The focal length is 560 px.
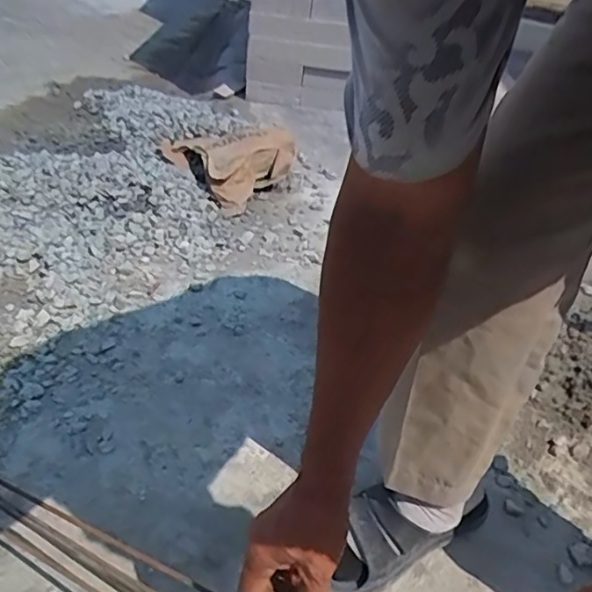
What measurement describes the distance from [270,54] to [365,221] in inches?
62.92

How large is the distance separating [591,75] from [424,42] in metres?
0.23

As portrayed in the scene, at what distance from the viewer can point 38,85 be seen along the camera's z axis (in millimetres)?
2003

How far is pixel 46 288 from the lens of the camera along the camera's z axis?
1.14 m

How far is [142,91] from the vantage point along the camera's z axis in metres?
1.93

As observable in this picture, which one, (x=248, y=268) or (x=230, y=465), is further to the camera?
(x=248, y=268)

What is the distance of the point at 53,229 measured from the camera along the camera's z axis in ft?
4.15

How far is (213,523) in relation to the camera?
78.0 centimetres

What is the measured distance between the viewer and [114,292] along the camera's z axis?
1.12 m

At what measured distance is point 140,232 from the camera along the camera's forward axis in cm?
125.2

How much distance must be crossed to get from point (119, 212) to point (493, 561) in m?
1.05

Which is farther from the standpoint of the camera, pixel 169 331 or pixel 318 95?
pixel 318 95

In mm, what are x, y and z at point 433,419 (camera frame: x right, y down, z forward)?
(158, 142, 644)

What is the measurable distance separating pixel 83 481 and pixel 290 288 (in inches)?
22.36

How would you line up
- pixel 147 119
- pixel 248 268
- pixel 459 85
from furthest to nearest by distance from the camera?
pixel 147 119 > pixel 248 268 > pixel 459 85

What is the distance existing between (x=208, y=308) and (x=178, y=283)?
0.10 m

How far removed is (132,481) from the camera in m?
0.81

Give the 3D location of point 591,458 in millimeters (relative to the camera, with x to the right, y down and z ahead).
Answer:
(498, 273, 944)

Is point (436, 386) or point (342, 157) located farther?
point (342, 157)

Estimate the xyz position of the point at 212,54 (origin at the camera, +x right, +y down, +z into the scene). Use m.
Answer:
(-0.379, -1.095, 2.536)

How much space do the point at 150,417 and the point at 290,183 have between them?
33.06 inches

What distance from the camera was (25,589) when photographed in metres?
0.68

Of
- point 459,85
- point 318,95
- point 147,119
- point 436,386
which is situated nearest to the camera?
point 459,85
